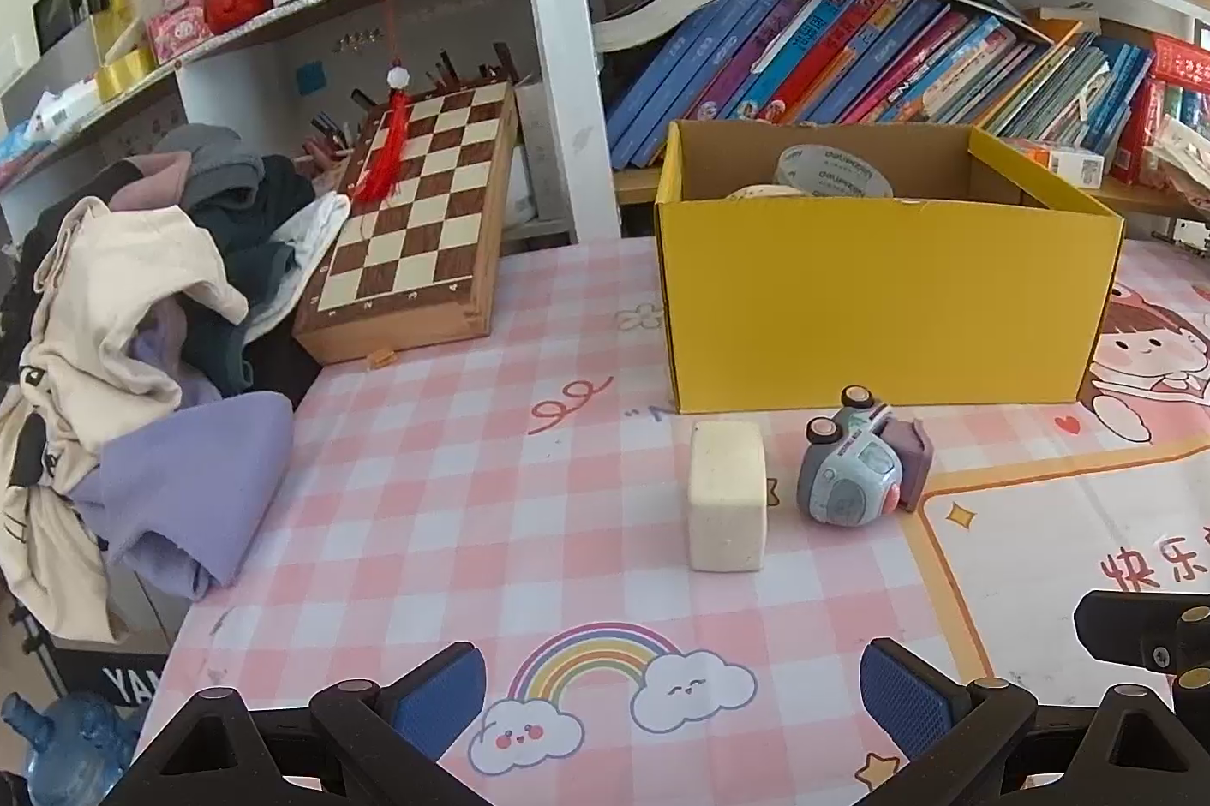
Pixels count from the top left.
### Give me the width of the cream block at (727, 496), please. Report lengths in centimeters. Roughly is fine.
About 3 cm.

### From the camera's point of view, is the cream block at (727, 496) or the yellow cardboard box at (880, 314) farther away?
The yellow cardboard box.

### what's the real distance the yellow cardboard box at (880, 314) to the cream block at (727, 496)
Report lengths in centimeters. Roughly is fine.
About 13 cm.

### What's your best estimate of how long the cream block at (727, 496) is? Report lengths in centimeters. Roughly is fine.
About 6 cm.

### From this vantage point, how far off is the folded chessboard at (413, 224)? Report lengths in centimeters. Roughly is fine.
About 42 cm.

